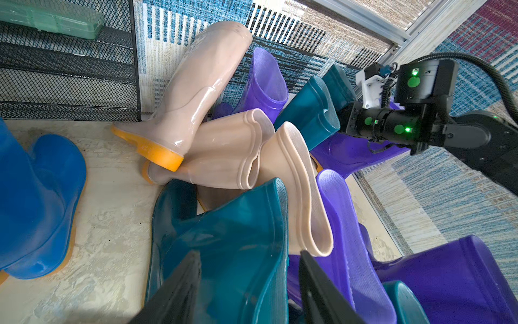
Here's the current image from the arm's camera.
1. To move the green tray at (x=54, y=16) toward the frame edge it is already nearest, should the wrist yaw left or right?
right
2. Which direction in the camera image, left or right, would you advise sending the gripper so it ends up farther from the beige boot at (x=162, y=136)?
right
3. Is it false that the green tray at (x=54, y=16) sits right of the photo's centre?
yes
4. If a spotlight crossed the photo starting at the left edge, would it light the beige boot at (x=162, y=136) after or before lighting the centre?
before
